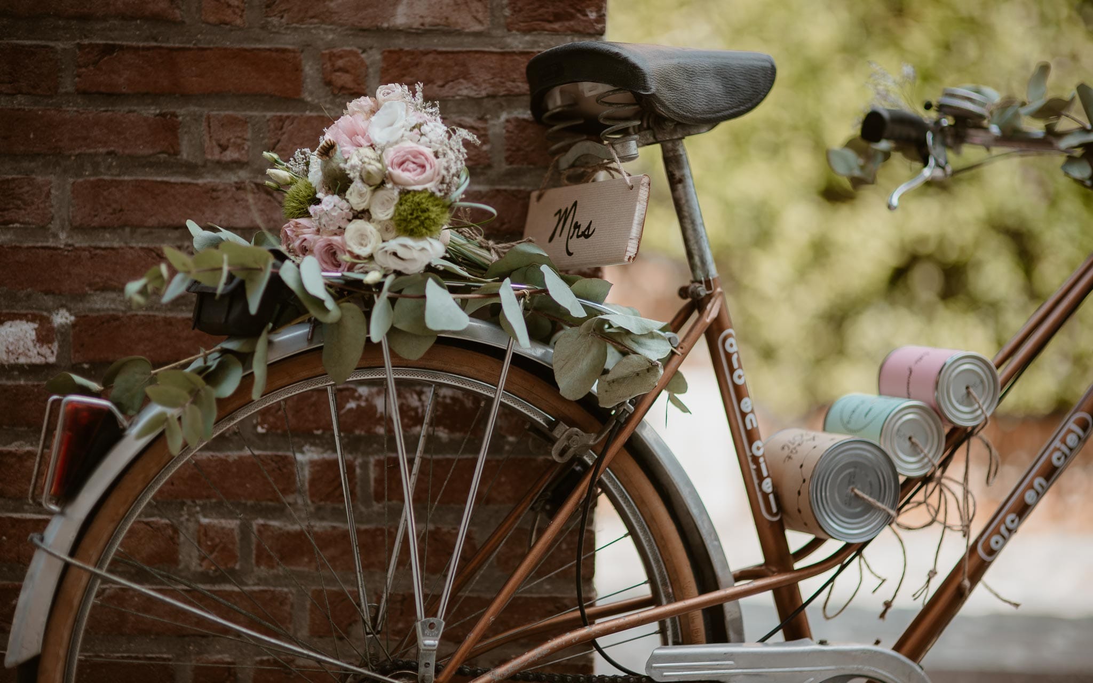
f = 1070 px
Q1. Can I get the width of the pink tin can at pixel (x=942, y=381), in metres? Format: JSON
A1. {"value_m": 0.06}

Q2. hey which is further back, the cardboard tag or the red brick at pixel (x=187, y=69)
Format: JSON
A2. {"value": "red brick"}

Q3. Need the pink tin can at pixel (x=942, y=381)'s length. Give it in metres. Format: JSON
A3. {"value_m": 0.12}

